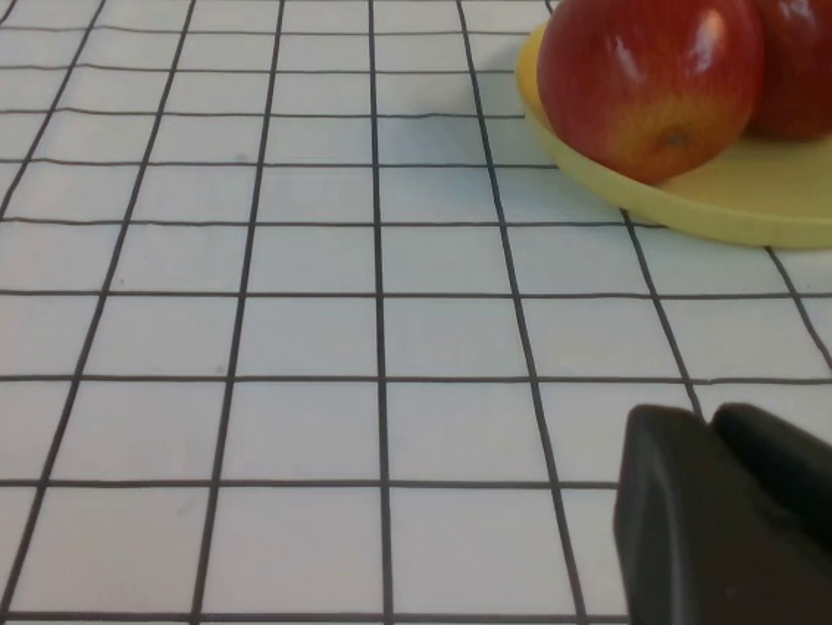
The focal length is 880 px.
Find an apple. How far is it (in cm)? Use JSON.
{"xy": [650, 58], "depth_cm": 30.4}
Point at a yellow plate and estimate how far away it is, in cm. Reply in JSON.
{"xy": [765, 191], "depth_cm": 35.0}
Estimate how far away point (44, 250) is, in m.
0.329
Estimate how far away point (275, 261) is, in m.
0.325
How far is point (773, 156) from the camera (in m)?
0.368
